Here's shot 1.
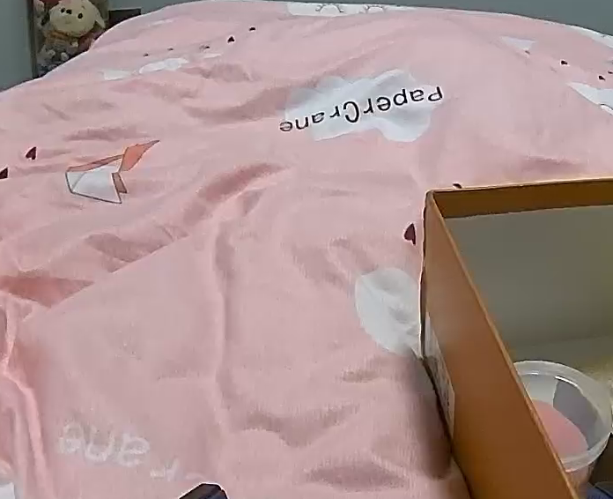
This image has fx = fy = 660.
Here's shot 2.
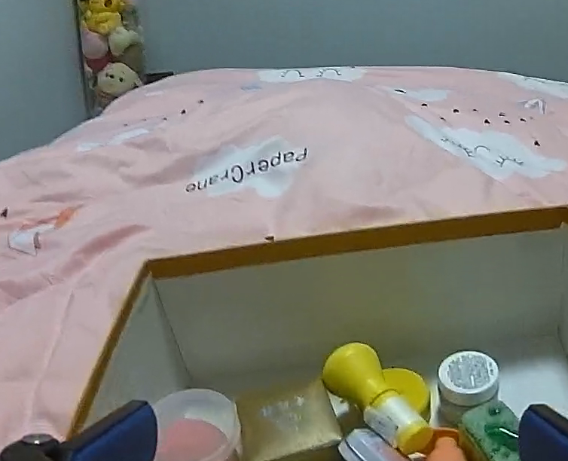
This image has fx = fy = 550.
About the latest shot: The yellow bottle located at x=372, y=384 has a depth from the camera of 13.0 inches.
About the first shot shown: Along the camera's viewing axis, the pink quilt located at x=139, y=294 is 15.0 inches out.
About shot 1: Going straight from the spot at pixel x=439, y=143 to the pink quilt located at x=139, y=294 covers 13.6 inches.
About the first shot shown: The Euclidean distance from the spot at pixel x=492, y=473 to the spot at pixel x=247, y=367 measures 5.8 inches.
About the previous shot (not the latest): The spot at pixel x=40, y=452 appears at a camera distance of 11.2 inches.
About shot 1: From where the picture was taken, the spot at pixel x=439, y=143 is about 24.1 inches away.
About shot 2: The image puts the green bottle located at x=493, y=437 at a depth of 10.9 inches.
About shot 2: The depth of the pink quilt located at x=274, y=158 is 28.6 inches.
